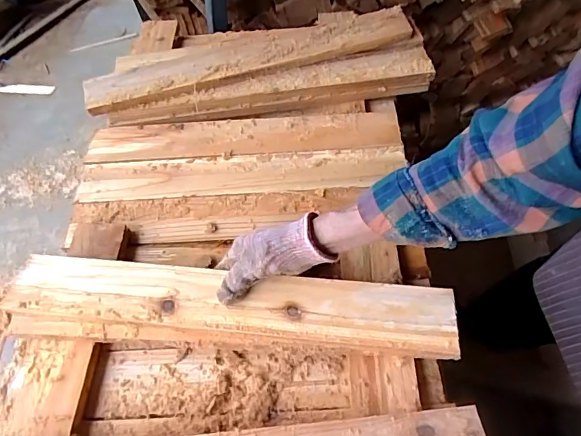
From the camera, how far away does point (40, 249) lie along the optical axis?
2334mm

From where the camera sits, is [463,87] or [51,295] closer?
[51,295]

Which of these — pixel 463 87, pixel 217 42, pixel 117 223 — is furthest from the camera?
pixel 463 87

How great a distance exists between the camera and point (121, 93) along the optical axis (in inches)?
28.88

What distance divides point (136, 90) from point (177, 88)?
6.7 centimetres

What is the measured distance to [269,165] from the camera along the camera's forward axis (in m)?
0.685

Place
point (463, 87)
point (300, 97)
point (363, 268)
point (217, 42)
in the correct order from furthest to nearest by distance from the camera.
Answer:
point (463, 87)
point (217, 42)
point (300, 97)
point (363, 268)

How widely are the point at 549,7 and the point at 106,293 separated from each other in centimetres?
142.4

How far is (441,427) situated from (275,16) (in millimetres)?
1060

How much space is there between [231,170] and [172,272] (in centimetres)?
21.0

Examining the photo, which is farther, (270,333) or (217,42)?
(217,42)

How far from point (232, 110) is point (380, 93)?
0.255m

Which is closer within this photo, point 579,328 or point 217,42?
point 579,328

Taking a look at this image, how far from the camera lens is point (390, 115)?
71.0 centimetres

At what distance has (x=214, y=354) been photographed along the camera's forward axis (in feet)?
1.732

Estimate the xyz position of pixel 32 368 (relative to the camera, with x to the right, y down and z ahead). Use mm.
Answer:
(-296, 172, 522)

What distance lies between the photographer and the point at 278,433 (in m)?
0.439

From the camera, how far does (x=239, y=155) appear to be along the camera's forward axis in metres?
0.695

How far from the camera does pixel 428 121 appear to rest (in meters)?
1.687

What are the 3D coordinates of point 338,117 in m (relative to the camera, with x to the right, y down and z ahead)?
(0.080, -0.165, 0.718)

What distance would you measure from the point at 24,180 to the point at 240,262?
254.6cm

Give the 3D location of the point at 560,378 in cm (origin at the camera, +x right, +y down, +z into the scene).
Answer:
(60.5, 35.8, 98.5)

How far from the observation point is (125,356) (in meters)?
0.541
